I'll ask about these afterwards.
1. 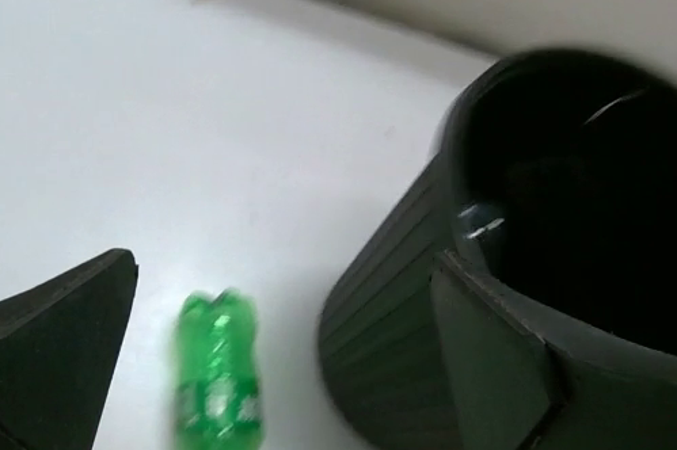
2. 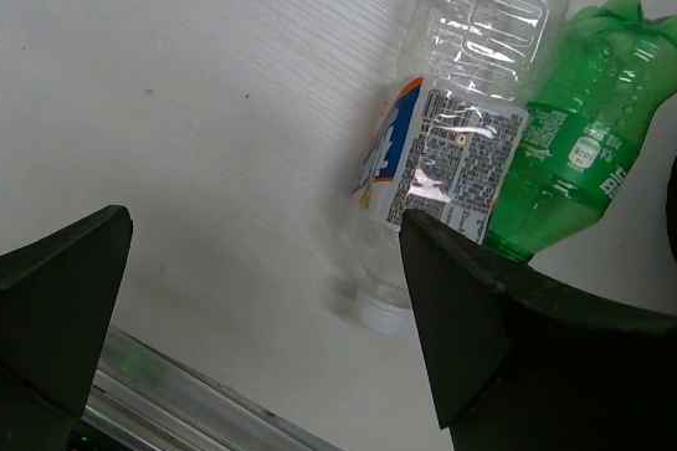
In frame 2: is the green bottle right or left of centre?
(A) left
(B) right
(B) right

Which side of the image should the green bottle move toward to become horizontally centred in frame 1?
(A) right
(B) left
(A) right

